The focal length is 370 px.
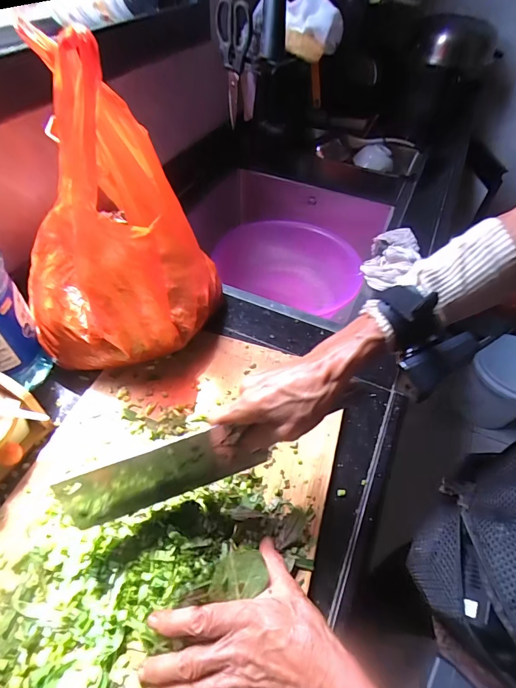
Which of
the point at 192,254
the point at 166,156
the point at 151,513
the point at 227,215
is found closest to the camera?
the point at 151,513

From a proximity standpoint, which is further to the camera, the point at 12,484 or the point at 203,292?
the point at 203,292

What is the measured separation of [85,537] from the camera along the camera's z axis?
35.1cm

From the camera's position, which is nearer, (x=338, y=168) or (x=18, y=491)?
(x=18, y=491)

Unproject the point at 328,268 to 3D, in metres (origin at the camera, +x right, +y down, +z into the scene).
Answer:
(0.185, -0.197, 0.973)

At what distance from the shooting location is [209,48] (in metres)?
0.666

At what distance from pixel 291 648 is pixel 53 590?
219 mm

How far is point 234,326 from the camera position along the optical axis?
1.990ft

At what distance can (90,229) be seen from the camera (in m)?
0.346

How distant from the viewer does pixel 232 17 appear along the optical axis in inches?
25.35

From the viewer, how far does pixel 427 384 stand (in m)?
0.301

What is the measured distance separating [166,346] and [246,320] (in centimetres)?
17.2

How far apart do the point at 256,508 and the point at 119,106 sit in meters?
0.431

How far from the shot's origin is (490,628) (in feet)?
0.857

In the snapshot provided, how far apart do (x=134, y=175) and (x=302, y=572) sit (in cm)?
44.4

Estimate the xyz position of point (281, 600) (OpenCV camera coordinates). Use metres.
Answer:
(0.020, 0.217, 0.315)

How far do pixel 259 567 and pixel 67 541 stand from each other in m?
0.182

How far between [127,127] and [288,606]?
475 mm

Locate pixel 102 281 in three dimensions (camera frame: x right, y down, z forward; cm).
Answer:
(-16.4, -6.6, 39.4)

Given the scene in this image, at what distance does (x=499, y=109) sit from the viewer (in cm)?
145.4

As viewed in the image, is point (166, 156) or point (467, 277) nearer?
point (467, 277)

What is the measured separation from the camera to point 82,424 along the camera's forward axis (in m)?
0.464

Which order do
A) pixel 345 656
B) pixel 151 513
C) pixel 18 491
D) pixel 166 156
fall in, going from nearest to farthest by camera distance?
pixel 345 656
pixel 151 513
pixel 18 491
pixel 166 156
